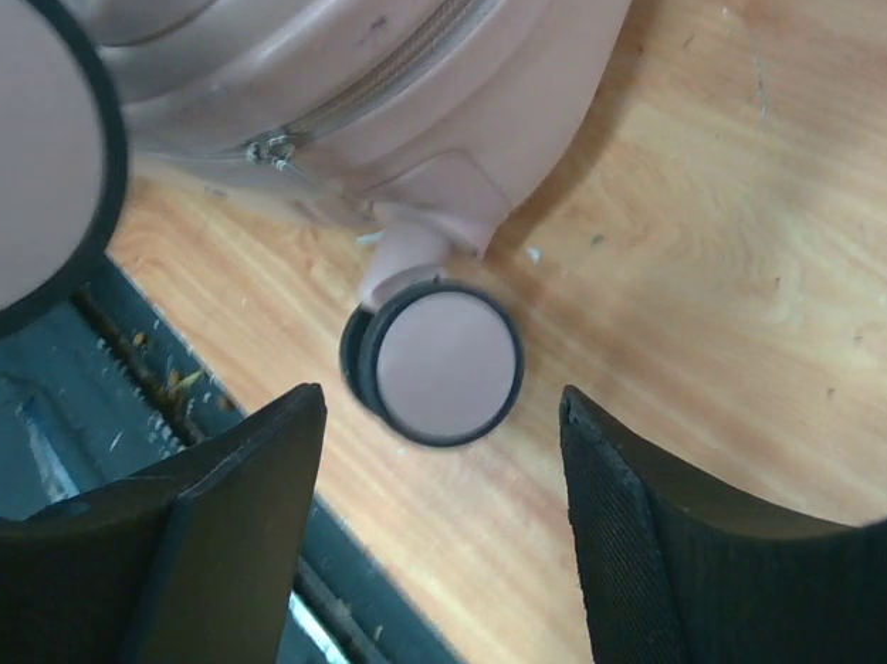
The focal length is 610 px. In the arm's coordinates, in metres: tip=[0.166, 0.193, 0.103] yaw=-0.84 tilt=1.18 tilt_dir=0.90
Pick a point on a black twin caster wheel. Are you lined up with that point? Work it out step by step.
Black twin caster wheel: pixel (429, 351)
Spot straight below the gripper: (509, 423)
Offset right in the image ≈ -0.019 m
Offset up in the image ≈ 0.021 m
Image right, in the arm's axes = (cos(yaw), sin(yaw)) = (cos(-0.84), sin(-0.84)) = (0.667, -0.745)
Image up, in the arm's axes = (-sin(yaw), cos(yaw)) = (0.745, 0.667)
Move = offset right · image right + offset up · image up = -0.019 · (0.667, -0.745) + 0.021 · (0.745, 0.667) = (0.003, 0.028) m
Goal = tip + move = (0.166, 0.193) + (0.003, 0.028) = (0.169, 0.221) m
Length of the move = √(0.003² + 0.028²) = 0.028 m
Lined up (within 0.02 m)? 0.028 ≥ 0.02, so no
